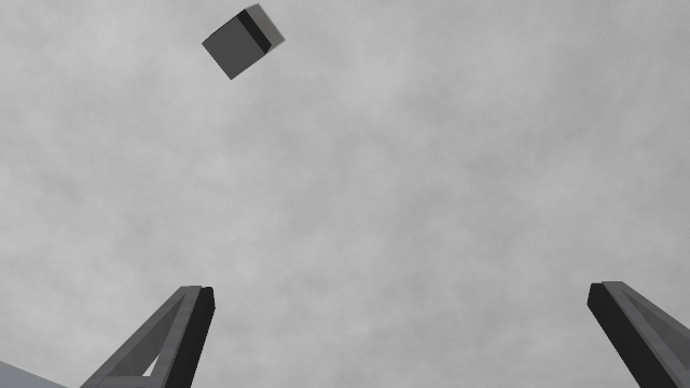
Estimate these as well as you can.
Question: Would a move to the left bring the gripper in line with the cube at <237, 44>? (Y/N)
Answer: Y.

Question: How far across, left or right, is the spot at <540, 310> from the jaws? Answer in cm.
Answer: The side-to-side move that centers the gripper on the spot at <540, 310> is 12.5 cm to the right.

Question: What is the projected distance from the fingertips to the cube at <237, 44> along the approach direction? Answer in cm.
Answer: The cube at <237, 44> lies ahead of the gripper tips, along the gripper axis, by 21.7 cm.

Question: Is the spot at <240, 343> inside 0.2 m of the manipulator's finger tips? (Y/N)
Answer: N.

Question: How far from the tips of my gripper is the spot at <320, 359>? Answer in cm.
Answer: The spot at <320, 359> is located 33.6 cm from the end effector's fingertips.

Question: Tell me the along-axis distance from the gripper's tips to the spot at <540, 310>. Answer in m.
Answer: The approach-axis offset between the TCP and the spot at <540, 310> is 0.238 m.

